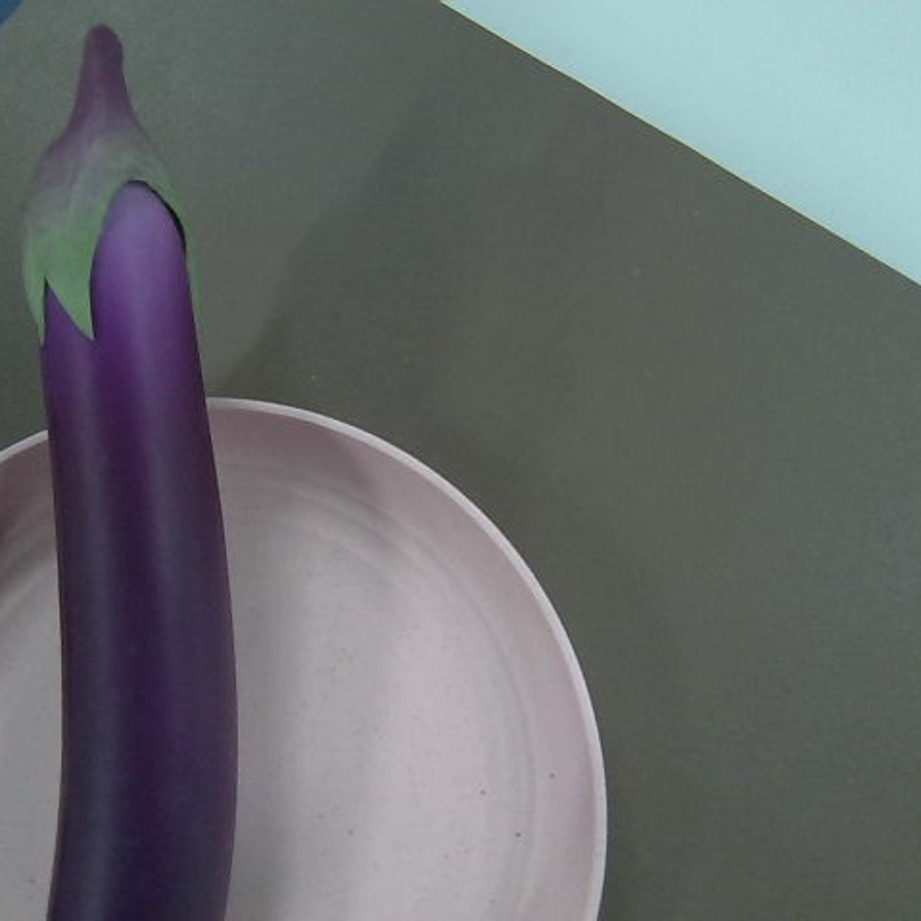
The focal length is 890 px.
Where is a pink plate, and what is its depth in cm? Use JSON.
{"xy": [423, 772], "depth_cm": 23.4}
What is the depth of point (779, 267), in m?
0.269
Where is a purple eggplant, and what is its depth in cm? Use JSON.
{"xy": [150, 710], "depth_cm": 19.4}
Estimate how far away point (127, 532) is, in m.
0.196
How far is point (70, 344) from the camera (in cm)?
19.6
